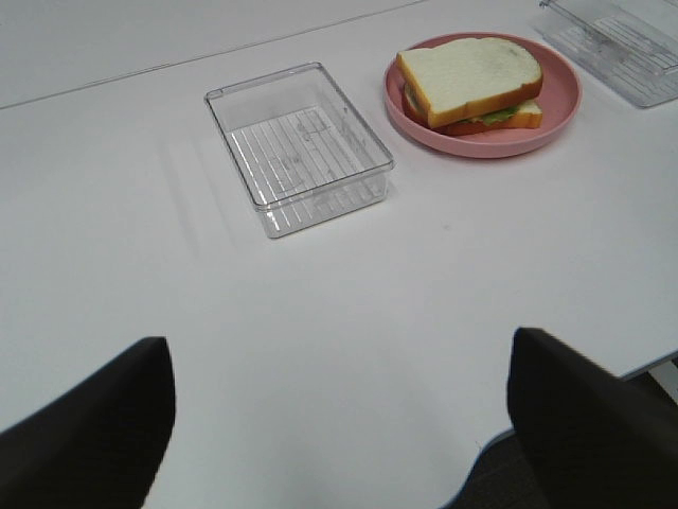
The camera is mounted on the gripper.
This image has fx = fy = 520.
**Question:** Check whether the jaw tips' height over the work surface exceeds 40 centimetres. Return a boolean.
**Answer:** False

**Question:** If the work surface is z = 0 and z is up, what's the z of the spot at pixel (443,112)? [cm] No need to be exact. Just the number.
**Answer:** 5

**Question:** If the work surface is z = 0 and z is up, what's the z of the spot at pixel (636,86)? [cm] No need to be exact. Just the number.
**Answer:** 2

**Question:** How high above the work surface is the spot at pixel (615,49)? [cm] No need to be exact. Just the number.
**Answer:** 4

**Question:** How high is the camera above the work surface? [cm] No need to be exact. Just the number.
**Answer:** 36

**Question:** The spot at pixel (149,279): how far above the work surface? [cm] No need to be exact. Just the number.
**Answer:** 0

